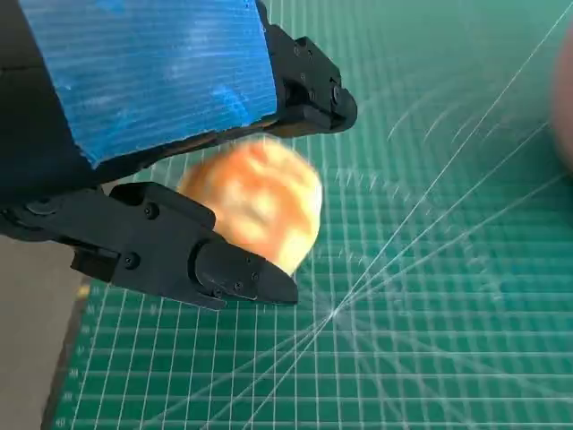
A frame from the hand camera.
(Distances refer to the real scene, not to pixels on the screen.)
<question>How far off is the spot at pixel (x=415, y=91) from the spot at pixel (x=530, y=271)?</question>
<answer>14.1 centimetres</answer>
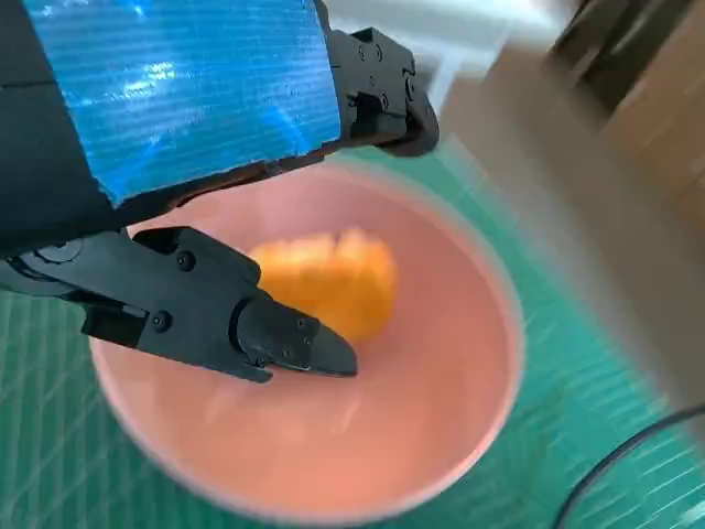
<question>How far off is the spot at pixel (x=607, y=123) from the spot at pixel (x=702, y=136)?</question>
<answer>49.6 centimetres</answer>
